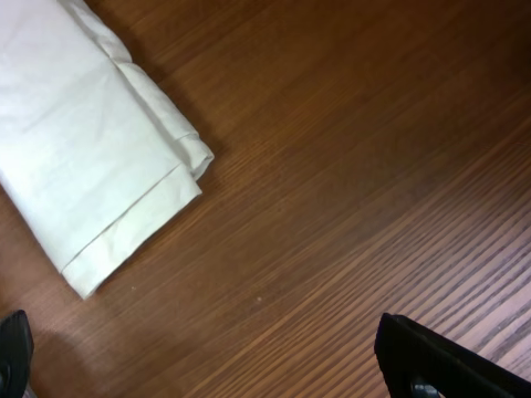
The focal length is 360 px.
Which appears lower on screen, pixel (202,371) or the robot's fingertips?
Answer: Pixel (202,371) is lower in the image.
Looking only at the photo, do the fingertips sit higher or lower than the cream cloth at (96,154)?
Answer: The fingertips are lower in the photo.
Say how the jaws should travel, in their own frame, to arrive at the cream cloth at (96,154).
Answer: It's 0.108 metres to the left, 0.030 metres down and 0.245 metres forward.
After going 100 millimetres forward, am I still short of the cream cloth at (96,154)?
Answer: Yep
